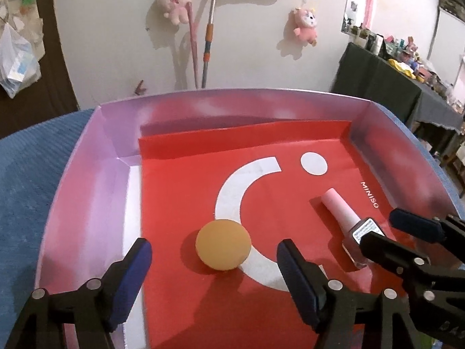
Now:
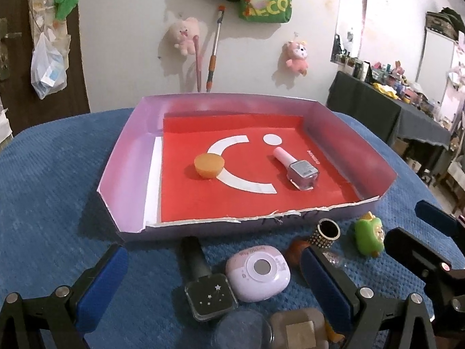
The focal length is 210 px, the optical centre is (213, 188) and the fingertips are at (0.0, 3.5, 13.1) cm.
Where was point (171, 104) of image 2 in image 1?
[152, 111]
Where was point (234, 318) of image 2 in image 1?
out of view
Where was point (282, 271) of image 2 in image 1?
out of view
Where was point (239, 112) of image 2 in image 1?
[261, 118]
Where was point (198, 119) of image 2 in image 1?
[198, 134]
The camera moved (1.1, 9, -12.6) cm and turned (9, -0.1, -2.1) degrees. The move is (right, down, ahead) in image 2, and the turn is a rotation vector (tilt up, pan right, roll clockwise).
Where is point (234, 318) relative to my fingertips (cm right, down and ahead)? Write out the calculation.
Match in image 1: out of view, so can't triangulate
Estimated depth: about 11.6 cm
Right of the camera: about 1.4 cm
Down from the camera: about 8.4 cm
From the fingertips = (right, down, depth) - fingertips = (1.4, 8.4, 11.6) - (0.0, 3.5, 13.1) = (1.4, 4.9, -1.5) cm
If I closed now, would that point be between the fingertips? no
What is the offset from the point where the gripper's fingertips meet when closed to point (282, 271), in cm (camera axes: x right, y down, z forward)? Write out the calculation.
Match in image 1: out of view, so can't triangulate
Estimated depth: about 15.0 cm
Right of the camera: about 5.5 cm
Down from the camera: about 6.6 cm
From the fingertips = (right, down, depth) - fingertips = (5.5, 6.6, 15.0) - (0.0, 3.5, 13.1) = (5.5, 3.1, 1.9) cm
If I closed now, would that point be between the fingertips? no
